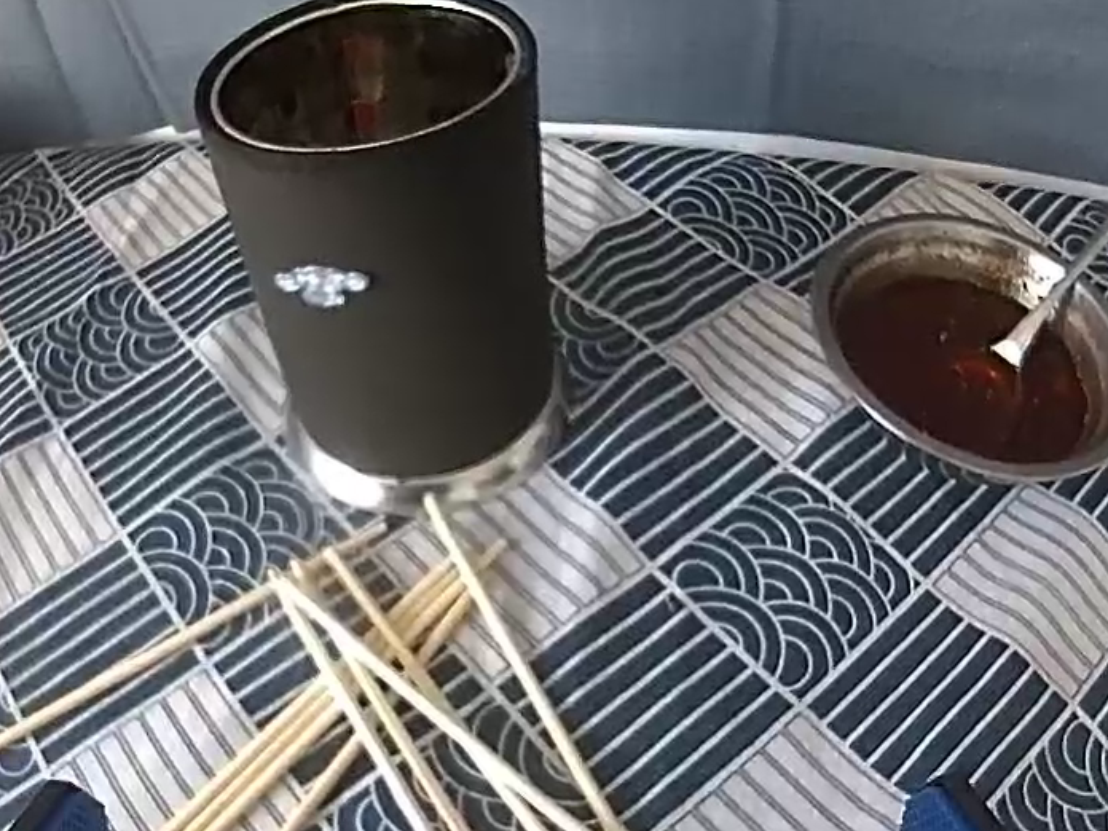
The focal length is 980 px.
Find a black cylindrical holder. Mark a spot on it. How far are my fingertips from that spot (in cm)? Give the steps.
Where the fingertips would meet: at (502, 786), depth ≈ 12.9 cm
Black cylindrical holder: at (445, 399), depth ≈ 33.3 cm
Ahead = object depth − fingertip depth = 33.3 − 12.9 = 20.4 cm
Right of the fingertips ≈ -1.8 cm
Down from the fingertips ≈ -7.6 cm
Straight-line distance = √(ahead² + right² + down²) = √(20.4² + (-1.8)² + (-7.6)²) = 21.8 cm
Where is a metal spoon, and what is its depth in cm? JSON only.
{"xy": [1013, 348], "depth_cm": 37.2}
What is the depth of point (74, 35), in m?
0.472
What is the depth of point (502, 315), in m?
0.321
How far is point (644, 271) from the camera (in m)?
0.437
